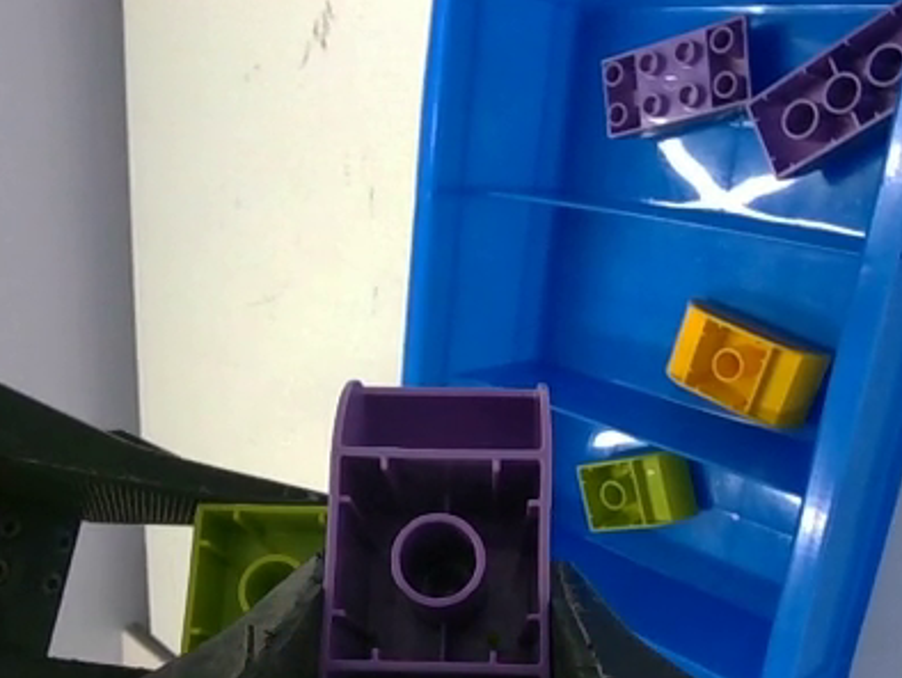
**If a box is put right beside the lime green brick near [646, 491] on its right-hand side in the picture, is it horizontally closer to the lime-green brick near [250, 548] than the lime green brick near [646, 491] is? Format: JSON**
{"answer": "no"}

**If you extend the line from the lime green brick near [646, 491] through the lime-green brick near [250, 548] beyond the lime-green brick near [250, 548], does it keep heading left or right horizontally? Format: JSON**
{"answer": "left"}

